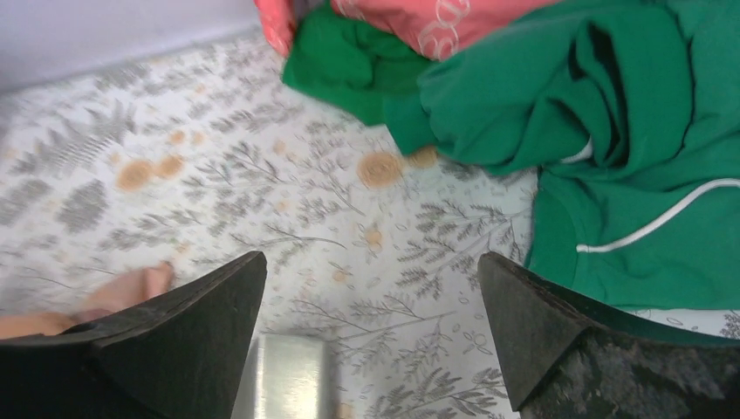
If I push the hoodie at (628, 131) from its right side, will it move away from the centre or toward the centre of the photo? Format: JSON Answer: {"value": "toward the centre"}
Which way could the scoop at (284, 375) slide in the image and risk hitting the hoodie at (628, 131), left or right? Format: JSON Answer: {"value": "right"}
